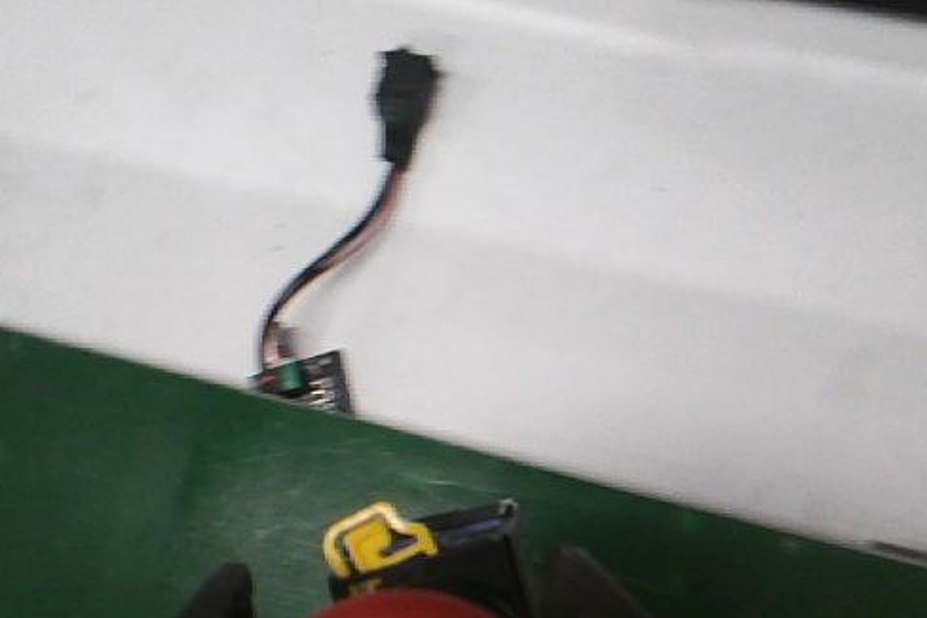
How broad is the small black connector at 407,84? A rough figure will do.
2 centimetres

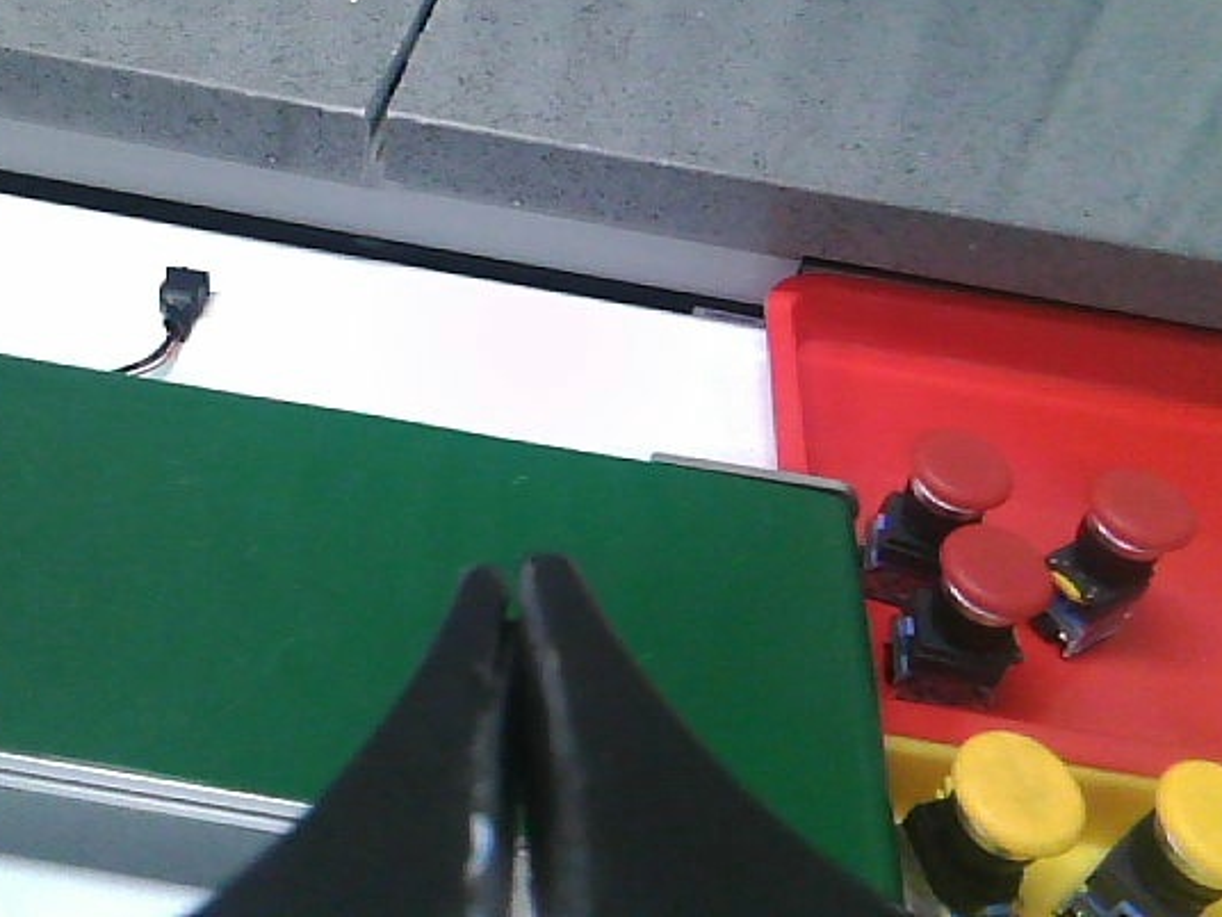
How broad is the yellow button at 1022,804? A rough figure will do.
4 centimetres

